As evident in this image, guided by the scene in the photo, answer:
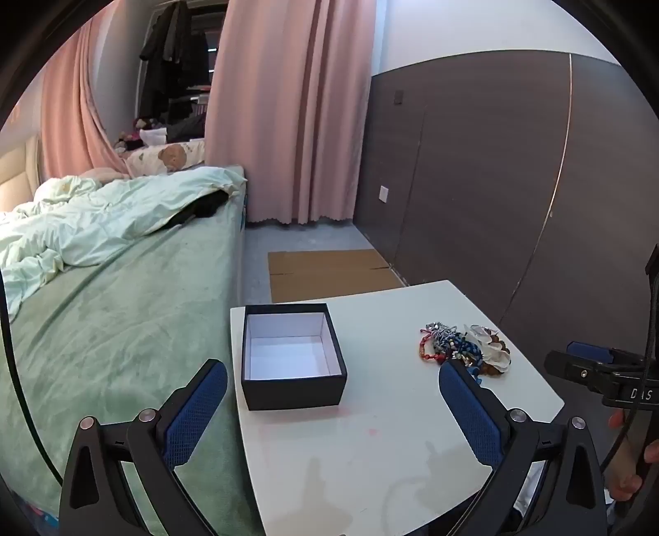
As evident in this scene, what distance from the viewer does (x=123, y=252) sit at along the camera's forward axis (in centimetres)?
47.9

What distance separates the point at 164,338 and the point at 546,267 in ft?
2.943

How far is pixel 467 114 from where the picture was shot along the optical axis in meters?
0.710

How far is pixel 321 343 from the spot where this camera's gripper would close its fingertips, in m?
0.215

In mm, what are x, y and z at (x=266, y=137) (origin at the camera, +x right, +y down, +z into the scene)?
(-410, -939, 1360)

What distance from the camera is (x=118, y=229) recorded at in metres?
0.499

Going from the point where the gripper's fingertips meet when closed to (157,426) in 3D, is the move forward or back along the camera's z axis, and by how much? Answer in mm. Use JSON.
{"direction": "back", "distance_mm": 74}

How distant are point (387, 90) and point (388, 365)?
5.228ft

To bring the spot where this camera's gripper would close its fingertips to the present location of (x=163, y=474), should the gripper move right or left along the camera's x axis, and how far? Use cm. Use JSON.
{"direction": "left", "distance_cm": 4.1}

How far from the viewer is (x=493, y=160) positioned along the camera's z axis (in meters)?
0.664

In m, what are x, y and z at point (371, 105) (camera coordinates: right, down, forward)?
(0.275, -1.237, 1.402)

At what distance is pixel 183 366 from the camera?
0.276 meters

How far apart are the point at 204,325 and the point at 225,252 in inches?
9.84

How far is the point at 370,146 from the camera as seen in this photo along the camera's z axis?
1519 millimetres

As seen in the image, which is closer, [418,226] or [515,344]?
[515,344]

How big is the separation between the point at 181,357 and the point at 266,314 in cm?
13.5

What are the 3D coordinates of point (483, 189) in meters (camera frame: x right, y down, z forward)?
(0.539, -0.344, 0.735)

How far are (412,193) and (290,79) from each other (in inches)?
40.50

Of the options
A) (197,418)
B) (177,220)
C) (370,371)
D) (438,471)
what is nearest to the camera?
(197,418)

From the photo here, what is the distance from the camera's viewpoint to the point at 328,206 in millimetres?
1757

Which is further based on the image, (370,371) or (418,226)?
(418,226)

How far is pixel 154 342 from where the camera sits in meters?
0.293

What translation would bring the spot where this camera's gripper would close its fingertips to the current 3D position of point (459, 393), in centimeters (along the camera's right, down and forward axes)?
(4.9, 0.6, -4.8)

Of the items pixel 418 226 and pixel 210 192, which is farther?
pixel 418 226

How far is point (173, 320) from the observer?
33.4 cm

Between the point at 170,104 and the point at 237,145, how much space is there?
1.174m

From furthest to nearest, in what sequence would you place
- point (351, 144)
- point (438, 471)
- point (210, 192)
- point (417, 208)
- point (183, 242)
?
1. point (351, 144)
2. point (417, 208)
3. point (210, 192)
4. point (183, 242)
5. point (438, 471)
